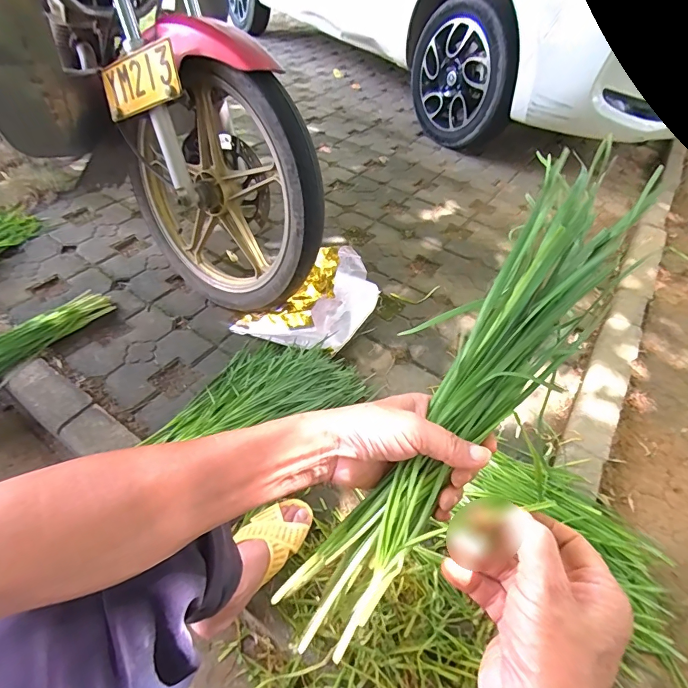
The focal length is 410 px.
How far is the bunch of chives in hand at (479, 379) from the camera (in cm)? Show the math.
Edges: (660, 168), (298, 645)
Real size: about 44.1 cm
Size in the image = sqrt((660 - 298)^2 + (645 - 168)^2) = 599 px
Depth = focal length * real size / size in the image = 410 * 44.1 / 599 = 30.2 cm
